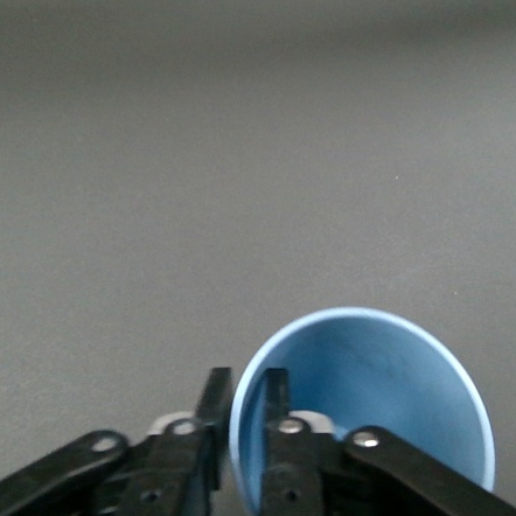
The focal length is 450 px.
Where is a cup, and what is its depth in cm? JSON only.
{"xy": [381, 377], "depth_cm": 18.4}
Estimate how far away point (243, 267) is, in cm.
26.9
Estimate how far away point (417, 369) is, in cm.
17.0
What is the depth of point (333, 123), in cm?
32.9
